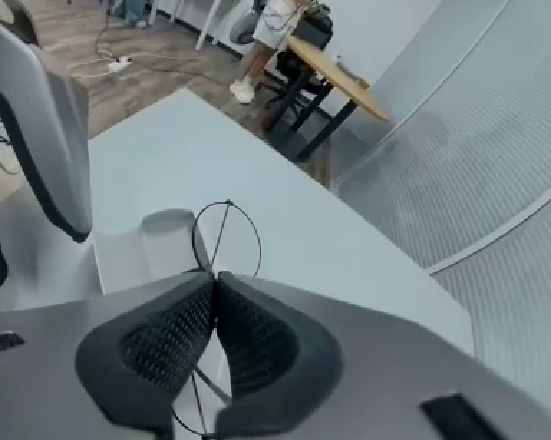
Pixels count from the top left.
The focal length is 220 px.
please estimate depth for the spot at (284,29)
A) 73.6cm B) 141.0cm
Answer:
B
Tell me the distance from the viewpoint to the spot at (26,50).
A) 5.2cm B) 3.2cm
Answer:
B
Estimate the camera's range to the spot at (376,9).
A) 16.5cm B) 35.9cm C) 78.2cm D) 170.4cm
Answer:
D
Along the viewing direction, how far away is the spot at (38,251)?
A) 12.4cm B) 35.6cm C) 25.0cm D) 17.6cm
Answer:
A
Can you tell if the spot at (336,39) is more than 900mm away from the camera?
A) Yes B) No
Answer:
A
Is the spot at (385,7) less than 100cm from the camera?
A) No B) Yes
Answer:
A
